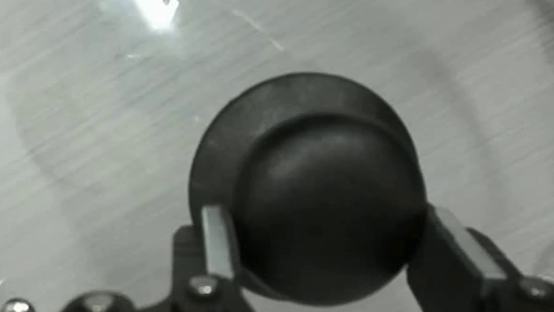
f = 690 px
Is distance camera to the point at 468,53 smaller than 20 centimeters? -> No
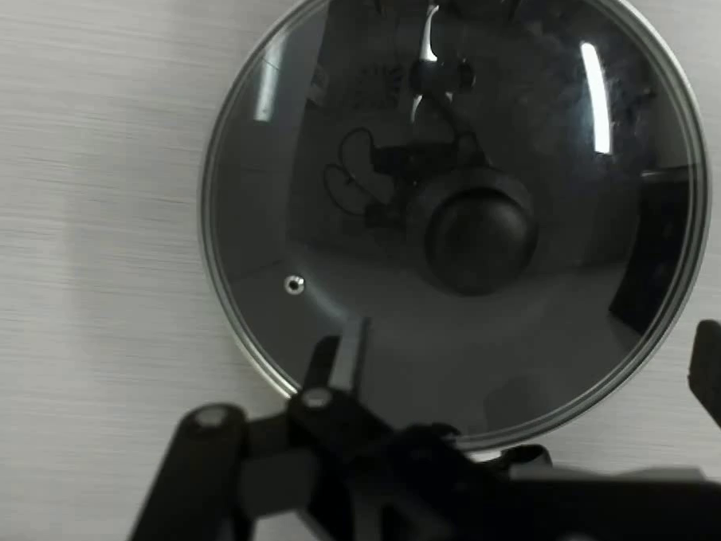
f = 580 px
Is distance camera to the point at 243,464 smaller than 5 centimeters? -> No
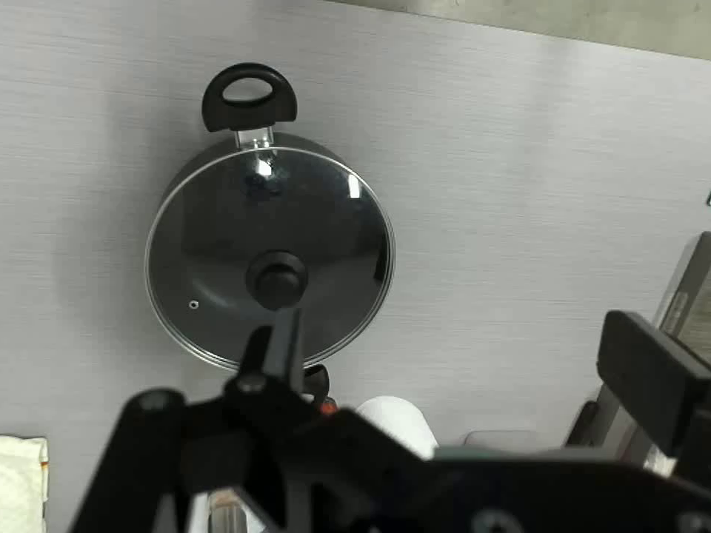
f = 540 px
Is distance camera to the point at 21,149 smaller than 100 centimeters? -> Yes
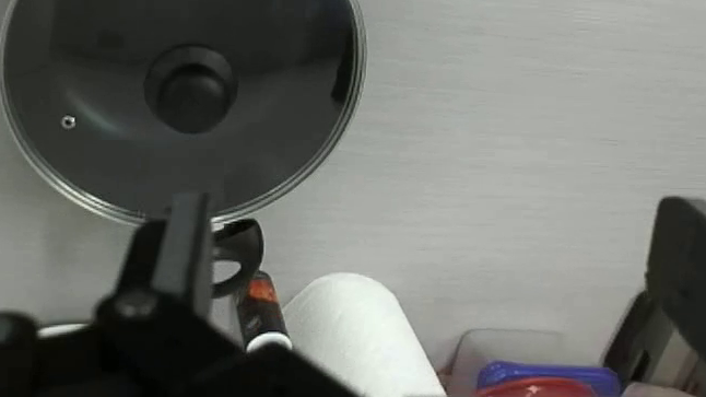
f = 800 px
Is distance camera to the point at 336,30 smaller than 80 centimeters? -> Yes
